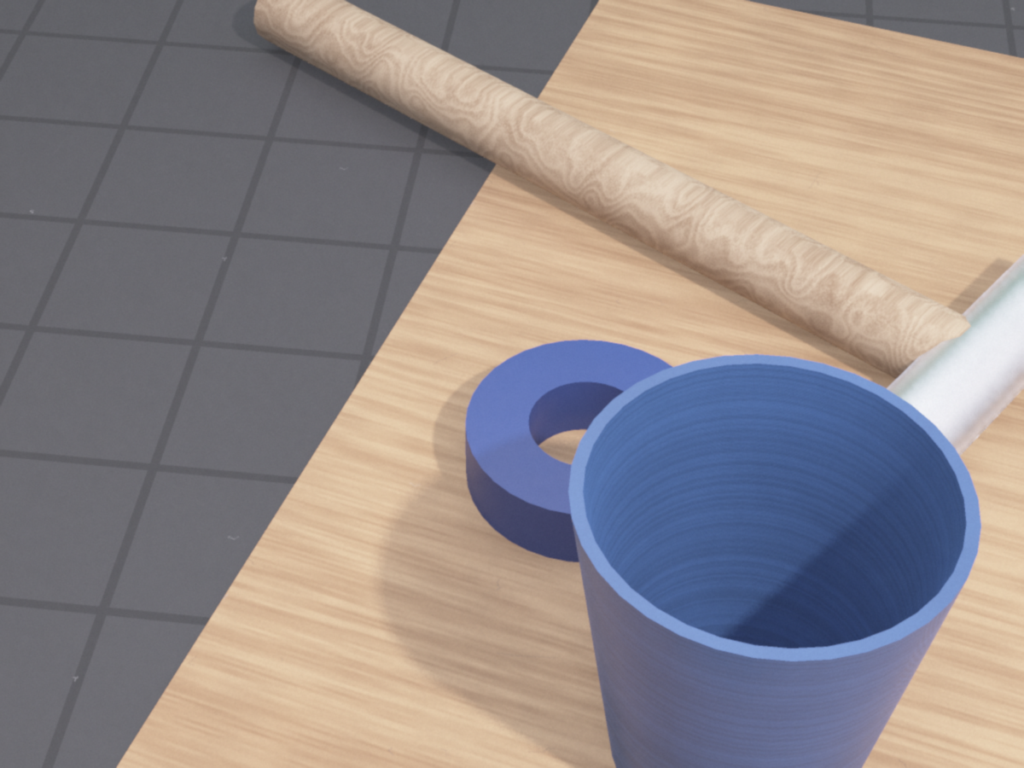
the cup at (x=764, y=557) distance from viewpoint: 17.1 inches.
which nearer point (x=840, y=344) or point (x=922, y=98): Point (x=840, y=344).
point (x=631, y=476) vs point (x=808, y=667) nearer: Point (x=808, y=667).
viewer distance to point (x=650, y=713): 15.0 inches.
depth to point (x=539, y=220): 22.7 inches.
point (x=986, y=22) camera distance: 26.0 inches.
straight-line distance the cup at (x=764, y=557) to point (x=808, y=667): 3.5 inches.
